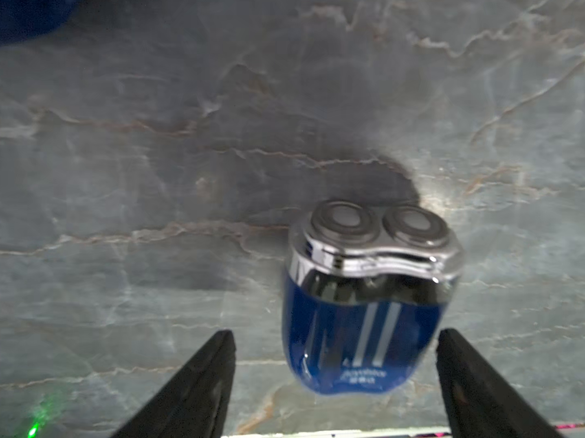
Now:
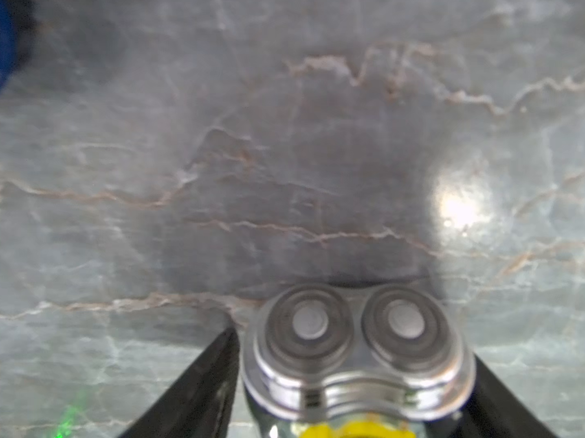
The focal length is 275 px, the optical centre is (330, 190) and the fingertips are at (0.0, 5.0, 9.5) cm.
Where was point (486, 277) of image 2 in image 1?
[450, 199]
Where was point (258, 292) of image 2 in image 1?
[265, 218]
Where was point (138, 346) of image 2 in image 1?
[151, 280]
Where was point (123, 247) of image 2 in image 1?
[148, 175]
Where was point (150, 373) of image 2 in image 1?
[160, 309]
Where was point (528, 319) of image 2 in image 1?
[484, 237]
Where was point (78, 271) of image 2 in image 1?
[103, 201]
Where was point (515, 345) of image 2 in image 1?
[475, 263]
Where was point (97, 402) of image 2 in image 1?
[104, 347]
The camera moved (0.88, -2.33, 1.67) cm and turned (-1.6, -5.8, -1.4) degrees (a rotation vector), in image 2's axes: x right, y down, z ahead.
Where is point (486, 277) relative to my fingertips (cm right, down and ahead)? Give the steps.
Same point in image 1: (450, 199)
Lens distortion: small
Corrected for the turn = (450, 199) rotated by (1.6, 5.8, 1.4) degrees = (485, 195)
Disparity in y = 195 - 277 = -82 px
Pixels from centre = 195 - 190 = 5 px
Depth = (focal length × move down - pixels from centre × move ahead) / disparity = (275 × (-2.33) - 5 × 1.67) / (-82) = (-640.75 - 8.35) / (-82) = -649.1 / (-82) = 7.9 cm
Right of the camera = (x - centre x) × depth / focal length = (486 - 330) × 7.9 / 275 = 4.5 cm
Down from the camera = (y - centre y) × depth / focal length = (277 - 190) × 7.9 / 275 = 2.5 cm
Offset = (right, down, depth) - fingertips = (4.5, 2.5, 7.9) - (0.0, 5.0, 9.5) = (4.5, -2.5, -1.6) cm
Would the fingertips close on that exact spot? no
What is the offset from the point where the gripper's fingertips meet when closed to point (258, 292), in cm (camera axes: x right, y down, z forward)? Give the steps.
Same point in image 1: (265, 218)
Lens distortion: small
Corrected for the turn = (265, 218) rotated by (1.6, 5.8, 1.4) degrees = (293, 209)
Disparity in y = 209 - 292 = -83 px
Pixels from centre = 209 - 190 = 19 px
Depth = (focal length × move down - pixels from centre × move ahead) / disparity = (275 × (-2.33) - 19 × 1.67) / (-83) = (-640.75 - 31.73) / (-83) = -672.48 / (-83) = 8.1 cm
Right of the camera ≈ -2.1 cm
Down from the camera ≈ 2.8 cm
Offset = (right, down, depth) - fingertips = (-2.1, 2.8, 8.1) - (0.0, 5.0, 9.5) = (-2.1, -2.2, -1.4) cm
Would the fingertips close on that exact spot? no
